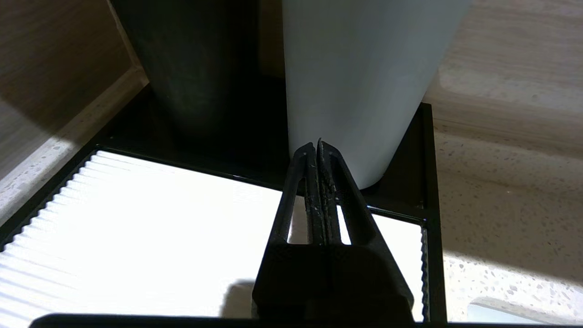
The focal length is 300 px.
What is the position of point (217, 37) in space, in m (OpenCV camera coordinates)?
(-0.034, -0.061, 0.136)

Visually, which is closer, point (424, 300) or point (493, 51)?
point (424, 300)

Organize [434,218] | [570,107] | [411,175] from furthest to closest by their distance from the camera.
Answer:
[570,107], [411,175], [434,218]

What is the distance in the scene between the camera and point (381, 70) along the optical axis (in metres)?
0.107

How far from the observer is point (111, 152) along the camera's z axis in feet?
0.597

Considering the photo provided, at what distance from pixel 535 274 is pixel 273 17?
0.259 m

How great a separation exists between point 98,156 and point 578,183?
0.350 metres

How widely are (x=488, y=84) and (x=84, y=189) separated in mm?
266

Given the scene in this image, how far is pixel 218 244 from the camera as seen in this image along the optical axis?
0.143 m

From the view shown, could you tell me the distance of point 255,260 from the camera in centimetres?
14.1

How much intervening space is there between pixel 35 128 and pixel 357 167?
22.3 centimetres

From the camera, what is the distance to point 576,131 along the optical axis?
208mm

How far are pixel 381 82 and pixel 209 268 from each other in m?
0.109

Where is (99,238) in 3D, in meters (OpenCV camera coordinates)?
(-0.094, 0.034, 0.144)

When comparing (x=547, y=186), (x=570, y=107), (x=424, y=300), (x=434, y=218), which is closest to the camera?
(x=424, y=300)

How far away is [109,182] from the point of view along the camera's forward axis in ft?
0.543

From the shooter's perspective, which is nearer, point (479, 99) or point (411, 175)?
point (411, 175)

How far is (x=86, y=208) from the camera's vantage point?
155 millimetres

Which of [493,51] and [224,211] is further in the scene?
[493,51]

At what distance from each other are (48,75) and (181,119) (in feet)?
0.392

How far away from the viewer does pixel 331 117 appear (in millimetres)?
127

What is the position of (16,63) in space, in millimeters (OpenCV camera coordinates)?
(-174, -67, 186)

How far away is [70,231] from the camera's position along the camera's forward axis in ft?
0.481
